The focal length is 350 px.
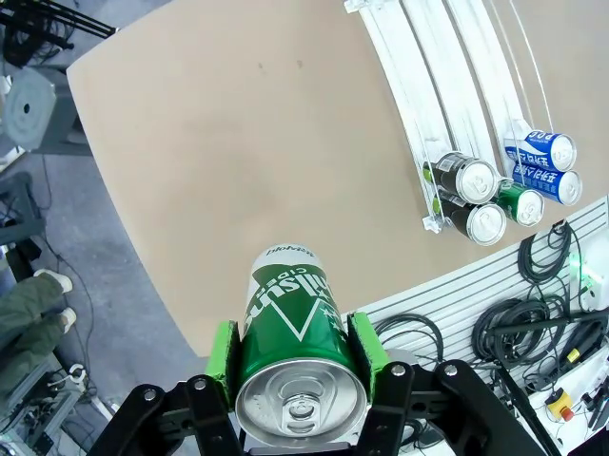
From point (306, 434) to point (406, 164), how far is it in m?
0.46

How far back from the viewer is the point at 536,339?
75.9cm

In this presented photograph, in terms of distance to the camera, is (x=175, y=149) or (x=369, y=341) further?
(x=175, y=149)

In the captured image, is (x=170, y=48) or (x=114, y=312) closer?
(x=170, y=48)

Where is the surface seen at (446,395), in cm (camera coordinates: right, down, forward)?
(5.0, 5.7, 10.3)

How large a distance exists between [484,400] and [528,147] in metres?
0.46

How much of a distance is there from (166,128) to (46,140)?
811 mm

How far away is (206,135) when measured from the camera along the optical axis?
1.632 ft

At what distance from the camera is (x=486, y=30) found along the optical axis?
0.44 meters

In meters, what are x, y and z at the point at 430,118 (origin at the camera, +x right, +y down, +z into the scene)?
(0.195, -0.173, 0.482)

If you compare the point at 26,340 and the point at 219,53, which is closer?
the point at 219,53

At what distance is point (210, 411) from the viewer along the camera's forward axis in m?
0.10

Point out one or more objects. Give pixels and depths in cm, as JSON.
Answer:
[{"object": "green can", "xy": [290, 324], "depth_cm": 14.1}]

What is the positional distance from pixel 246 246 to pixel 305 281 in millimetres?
381

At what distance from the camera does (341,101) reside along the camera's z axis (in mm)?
483

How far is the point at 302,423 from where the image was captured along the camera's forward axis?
12.3cm

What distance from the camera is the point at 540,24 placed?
1.412 feet

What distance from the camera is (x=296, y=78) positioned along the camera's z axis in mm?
473
